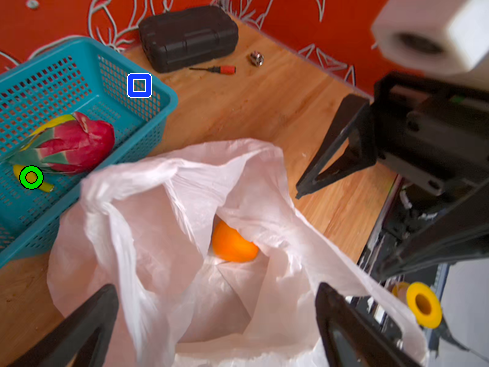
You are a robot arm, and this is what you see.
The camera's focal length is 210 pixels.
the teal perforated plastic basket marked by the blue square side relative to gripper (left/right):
left
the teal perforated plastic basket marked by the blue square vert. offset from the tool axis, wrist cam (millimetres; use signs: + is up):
+57
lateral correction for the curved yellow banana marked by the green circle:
left
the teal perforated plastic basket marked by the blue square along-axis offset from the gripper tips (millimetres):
362
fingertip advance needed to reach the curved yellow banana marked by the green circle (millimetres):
252
